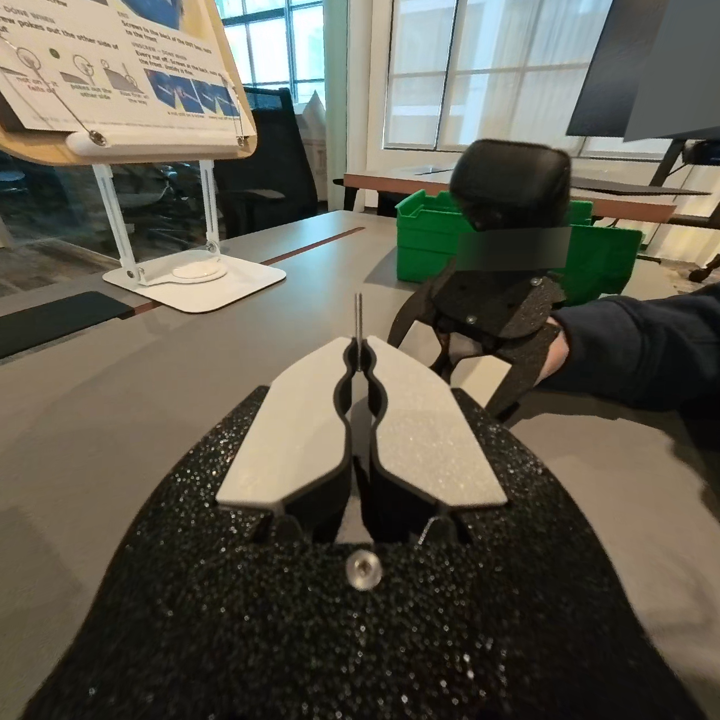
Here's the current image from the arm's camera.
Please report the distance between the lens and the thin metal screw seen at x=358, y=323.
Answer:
roughly 13.9 centimeters
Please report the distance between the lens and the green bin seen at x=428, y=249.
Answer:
roughly 42.1 centimeters
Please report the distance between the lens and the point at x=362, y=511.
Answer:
roughly 17.5 centimeters
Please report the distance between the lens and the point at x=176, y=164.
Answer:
roughly 273.7 centimeters
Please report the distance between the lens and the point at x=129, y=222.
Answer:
roughly 261.2 centimeters
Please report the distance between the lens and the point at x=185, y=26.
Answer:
roughly 36.6 centimeters
